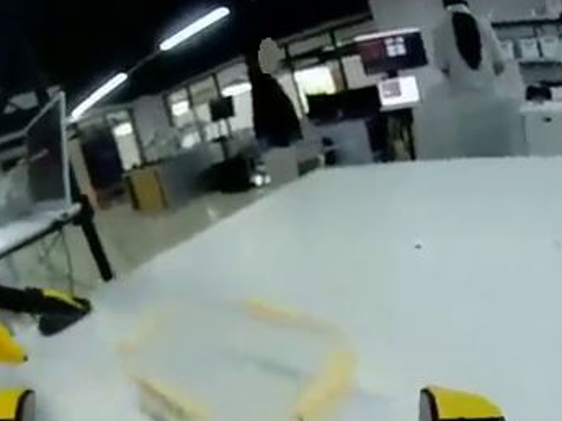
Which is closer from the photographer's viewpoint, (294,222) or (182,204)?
(294,222)

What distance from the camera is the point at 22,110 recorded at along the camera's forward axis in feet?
12.66

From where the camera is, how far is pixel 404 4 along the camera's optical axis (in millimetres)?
4371

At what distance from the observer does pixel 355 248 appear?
1.699 ft

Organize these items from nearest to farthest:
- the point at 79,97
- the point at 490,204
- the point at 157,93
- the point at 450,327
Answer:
1. the point at 450,327
2. the point at 490,204
3. the point at 79,97
4. the point at 157,93

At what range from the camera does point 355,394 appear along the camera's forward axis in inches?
9.69

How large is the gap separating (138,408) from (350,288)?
0.28 meters

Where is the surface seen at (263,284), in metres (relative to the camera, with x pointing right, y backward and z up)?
(-0.022, -0.470, -0.102)

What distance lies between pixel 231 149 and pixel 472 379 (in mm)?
4788

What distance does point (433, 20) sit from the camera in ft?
13.92

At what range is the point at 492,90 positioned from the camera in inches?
77.48

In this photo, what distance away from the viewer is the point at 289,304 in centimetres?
40.6

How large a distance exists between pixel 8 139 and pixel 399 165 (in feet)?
16.52

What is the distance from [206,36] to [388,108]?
3222 mm

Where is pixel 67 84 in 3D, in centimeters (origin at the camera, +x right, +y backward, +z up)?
(-311.8, -425.9, 199.2)

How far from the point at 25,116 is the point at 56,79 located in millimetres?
733

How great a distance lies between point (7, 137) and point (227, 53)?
356.3 cm

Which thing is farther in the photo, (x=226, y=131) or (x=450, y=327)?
(x=226, y=131)

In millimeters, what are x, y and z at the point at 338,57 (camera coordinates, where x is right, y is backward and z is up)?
(934, -4825, 2285)

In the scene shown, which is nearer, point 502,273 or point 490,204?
point 502,273

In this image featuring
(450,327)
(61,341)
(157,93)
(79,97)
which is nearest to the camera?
(450,327)

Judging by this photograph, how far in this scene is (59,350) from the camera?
37.6 centimetres

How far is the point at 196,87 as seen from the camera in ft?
16.88
